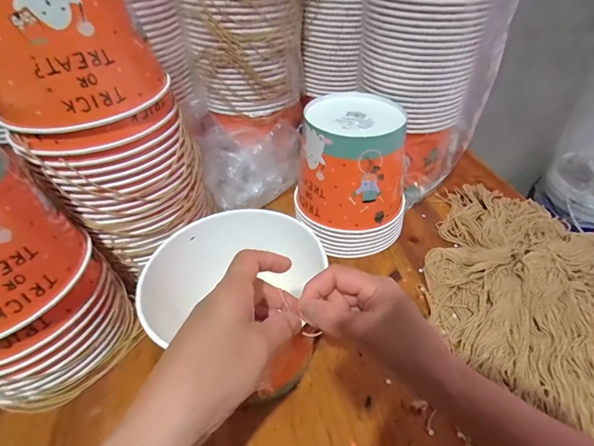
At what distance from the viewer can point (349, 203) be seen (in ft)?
1.457

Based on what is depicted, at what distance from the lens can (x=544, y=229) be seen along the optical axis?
471 mm

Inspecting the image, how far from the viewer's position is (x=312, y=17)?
1.775 ft

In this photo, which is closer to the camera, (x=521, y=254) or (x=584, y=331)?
(x=584, y=331)

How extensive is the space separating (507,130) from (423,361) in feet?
4.588

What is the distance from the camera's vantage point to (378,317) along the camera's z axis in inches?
9.78

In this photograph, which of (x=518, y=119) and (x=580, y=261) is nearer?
(x=580, y=261)

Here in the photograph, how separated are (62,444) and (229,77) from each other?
47.5 centimetres

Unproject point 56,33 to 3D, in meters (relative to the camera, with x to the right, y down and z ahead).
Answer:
(-0.193, -0.154, 0.307)

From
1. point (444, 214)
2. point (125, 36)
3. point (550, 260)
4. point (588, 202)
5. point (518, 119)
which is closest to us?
point (125, 36)

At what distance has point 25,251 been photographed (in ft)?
1.071

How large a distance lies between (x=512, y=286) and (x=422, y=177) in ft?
0.738

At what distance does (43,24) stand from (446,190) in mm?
564

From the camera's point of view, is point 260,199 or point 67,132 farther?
point 260,199

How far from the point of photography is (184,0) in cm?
48.1

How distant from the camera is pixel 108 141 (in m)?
0.370

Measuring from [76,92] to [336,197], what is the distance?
284mm

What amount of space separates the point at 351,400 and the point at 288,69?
1.504 ft

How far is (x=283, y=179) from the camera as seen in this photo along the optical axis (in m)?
0.590

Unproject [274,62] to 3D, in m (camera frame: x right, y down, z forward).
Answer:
(-0.031, -0.236, 0.522)

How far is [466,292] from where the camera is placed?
0.415 metres

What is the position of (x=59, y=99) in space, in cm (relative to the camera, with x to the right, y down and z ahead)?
(-20.7, -10.9, 33.3)

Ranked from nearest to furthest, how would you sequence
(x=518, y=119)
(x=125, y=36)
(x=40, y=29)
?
(x=40, y=29) → (x=125, y=36) → (x=518, y=119)
